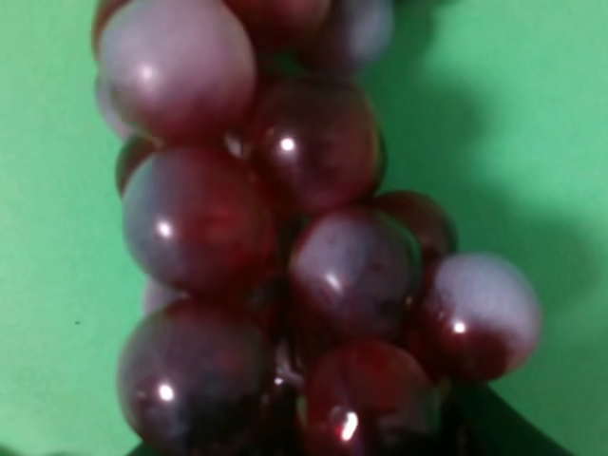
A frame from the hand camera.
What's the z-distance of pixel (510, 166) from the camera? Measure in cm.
roughly 11.5 cm
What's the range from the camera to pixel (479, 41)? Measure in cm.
roughly 11.3 cm
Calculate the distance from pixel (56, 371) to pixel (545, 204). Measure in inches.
roughly 4.3 in
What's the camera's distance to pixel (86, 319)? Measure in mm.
roughly 123 mm
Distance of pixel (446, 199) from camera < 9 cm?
no
